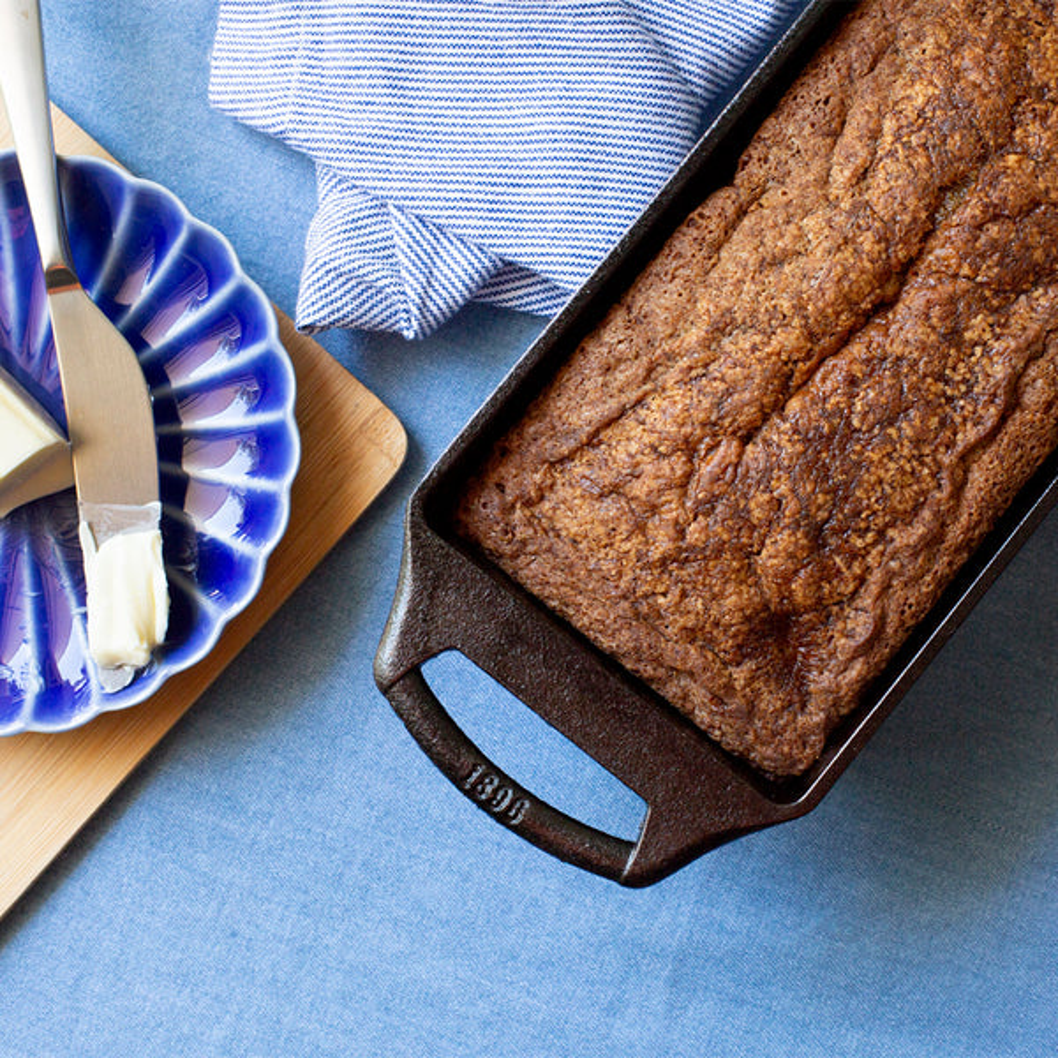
Input: For my lab report, what is the width of the pat of butter seen at [126, 596]? No need to be exact. Tell me briefly.
Output: Roughly 22 millimetres.
Input: Any idea how wide the gold-toned knife blade seen at [103, 404] is? No need to be exact. Tell me briefly.
Output: Roughly 23 millimetres.
Input: The loaf pan handle seen at [570, 707]: how long? No need to be exact. Tell me briefly.
Output: Looks like 101 millimetres.
Input: How much does the pat of butter seen at [126, 596] measure along its longest side? No need to be exact. Answer in a sentence.
Output: I'd say 37 millimetres.
Input: What is the true 3D distance from the pat of butter seen at [126, 596] to the gold-toned knife blade seen at [103, 404]? No need to be exact. Tell me briefly.
Output: 54 millimetres or so.
Input: Tell me the distance from the viewpoint to the loaf pan handle seen at [570, 707]. No need to be exact. Answer in a sentence.
Output: It's roughly 363 millimetres from the lens.
